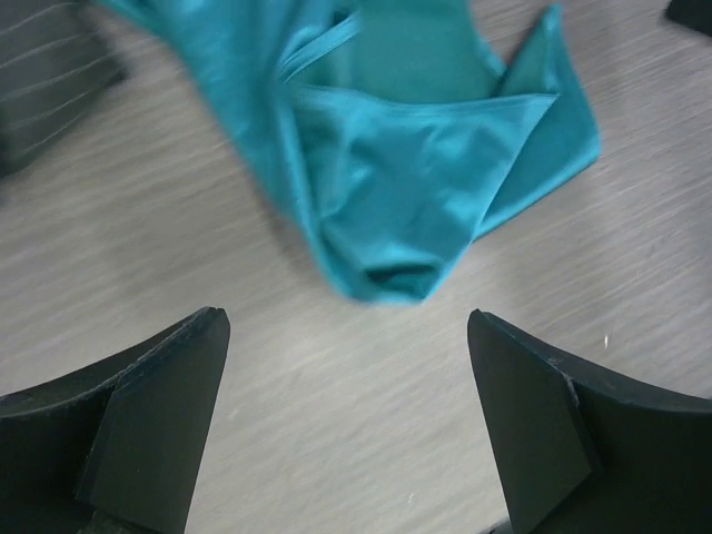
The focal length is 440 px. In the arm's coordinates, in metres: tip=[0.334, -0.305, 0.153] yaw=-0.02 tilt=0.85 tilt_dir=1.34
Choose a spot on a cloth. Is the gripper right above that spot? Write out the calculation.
Cloth: pixel (379, 122)
Spot straight below the gripper: (299, 288)
Error right in the image: about 0.051 m
Error up in the image: about 0.105 m
Image right, in the arm's axes = (cos(yaw), sin(yaw)) = (cos(-0.02), sin(-0.02)) = (1.000, -0.020)
Image up, in the arm's axes = (-sin(yaw), cos(yaw)) = (0.020, 1.000)
Move = error right * image right + error up * image up = 0.051 * (1.000, -0.020) + 0.105 * (0.020, 1.000) = (0.053, 0.104) m
New position = tip + move = (0.334, -0.305) + (0.053, 0.104) = (0.387, -0.201) m
Length of the move = sqrt(0.053^2 + 0.104^2) = 0.117 m
Lined up (within 0.02 m)? 0.117 >= 0.02, so no
